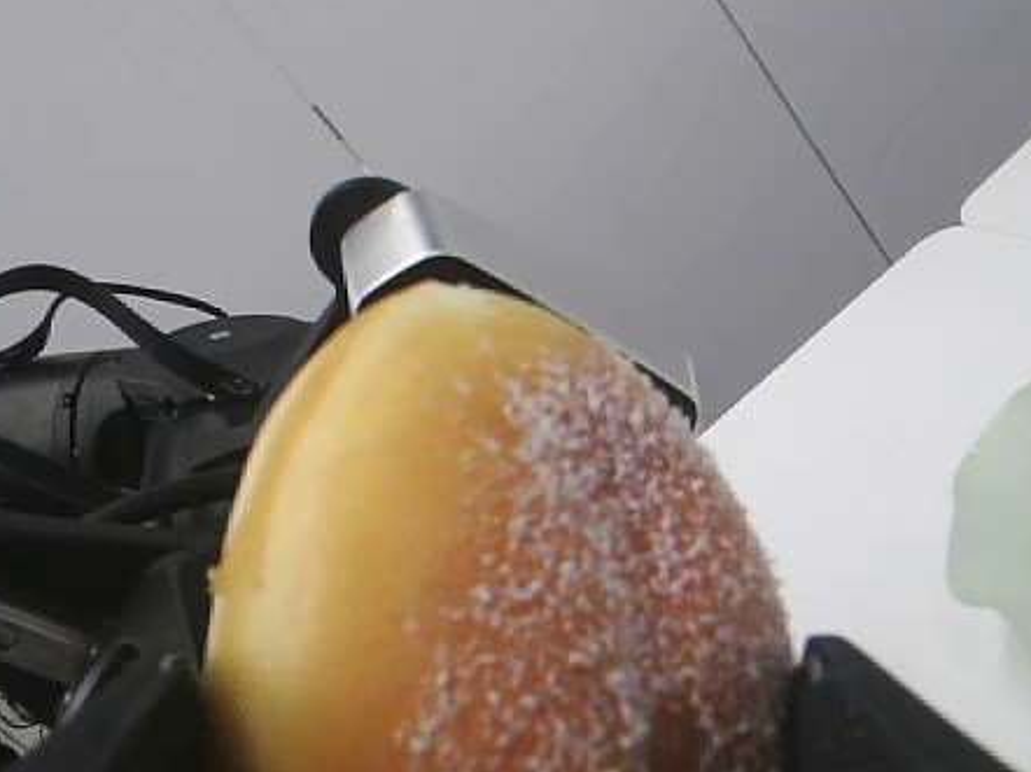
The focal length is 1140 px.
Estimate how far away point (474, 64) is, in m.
1.190
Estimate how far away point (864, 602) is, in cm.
60.8
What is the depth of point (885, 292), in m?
0.812
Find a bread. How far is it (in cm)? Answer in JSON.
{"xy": [498, 672], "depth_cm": 10.0}
